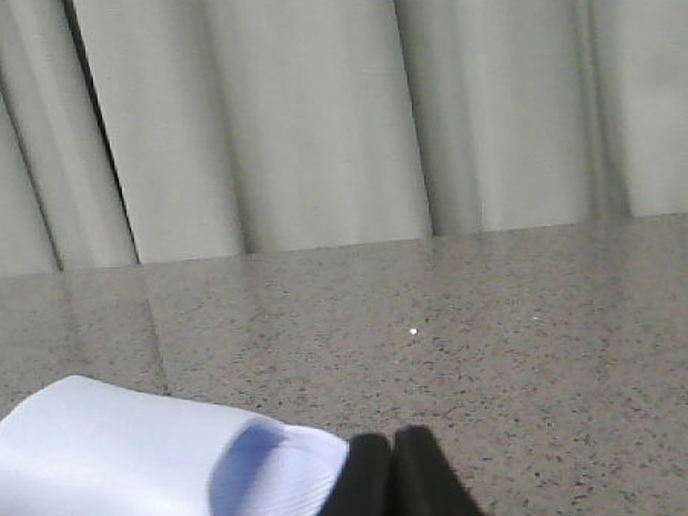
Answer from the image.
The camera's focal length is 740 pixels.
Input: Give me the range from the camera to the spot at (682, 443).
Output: 29.3 cm
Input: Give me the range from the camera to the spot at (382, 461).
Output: 10.0 cm
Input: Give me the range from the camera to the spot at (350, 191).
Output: 63.9 cm
